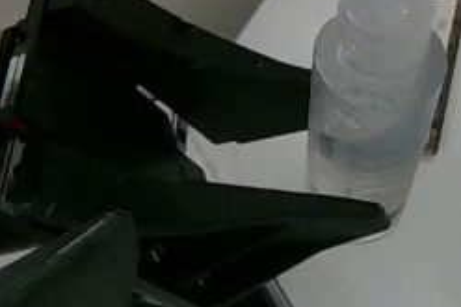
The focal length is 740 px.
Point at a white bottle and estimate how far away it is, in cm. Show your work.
Position in the image: (380, 62)
Endpoints: (312, 73), (434, 106)
Span in pixels = √((434 - 312)² + (106 - 73)²) = 126 px
Actual span ≈ 3.9 cm
Distance = focal length · actual span / span in pixels = 740 · 3.9 / 126 = 22.9 cm
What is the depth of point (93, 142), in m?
0.239
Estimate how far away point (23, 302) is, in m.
0.100
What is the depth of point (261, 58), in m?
0.269
